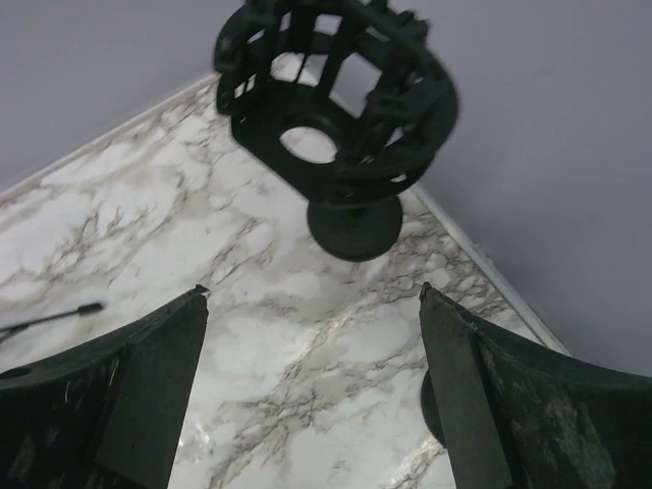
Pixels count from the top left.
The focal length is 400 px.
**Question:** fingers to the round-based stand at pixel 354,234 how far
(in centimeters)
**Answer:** 30.1

